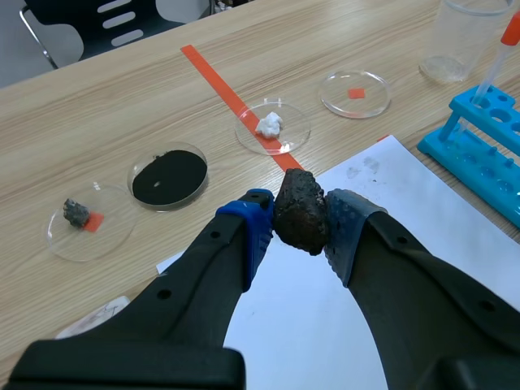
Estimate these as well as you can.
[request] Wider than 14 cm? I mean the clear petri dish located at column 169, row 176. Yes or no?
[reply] No.
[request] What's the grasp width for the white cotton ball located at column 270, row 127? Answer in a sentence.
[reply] For the white cotton ball located at column 270, row 127, the width is 2.5 cm.
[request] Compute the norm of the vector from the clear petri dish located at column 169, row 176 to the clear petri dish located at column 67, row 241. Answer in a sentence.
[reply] The clear petri dish located at column 169, row 176 and the clear petri dish located at column 67, row 241 sit about 12.0 cm from each other.
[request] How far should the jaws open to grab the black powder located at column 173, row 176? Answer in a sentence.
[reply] The real-world width of the black powder located at column 173, row 176 is close to 7.9 cm.
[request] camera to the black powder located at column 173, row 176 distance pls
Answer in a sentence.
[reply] The depth of the black powder located at column 173, row 176 is 35.4 cm.
